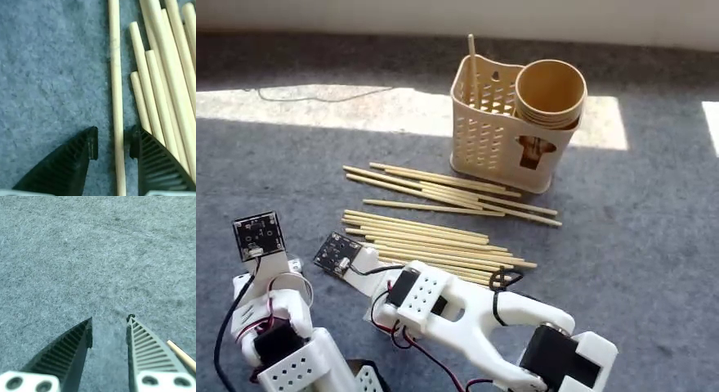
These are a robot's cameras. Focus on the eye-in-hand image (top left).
> Find the distance between the lone chopstick at (115, 77) and the camera.
Approx. 11 cm
> If I'm looking through this camera, how far away is the spot at (121, 33)?
Approx. 11 cm
> Please tell me the depth of the spot at (137, 12) as seen from the camera.
Approx. 11 cm
> How far away from the viewer does the spot at (36, 116) sit?
Approx. 12 cm
> Find the depth of the spot at (103, 159).
Approx. 12 cm
> Give me the direct distance from the spot at (36, 116) to the lone chopstick at (115, 77).
Approx. 5 cm
> What's the distance to the spot at (116, 150) from the camera position?
Approx. 12 cm
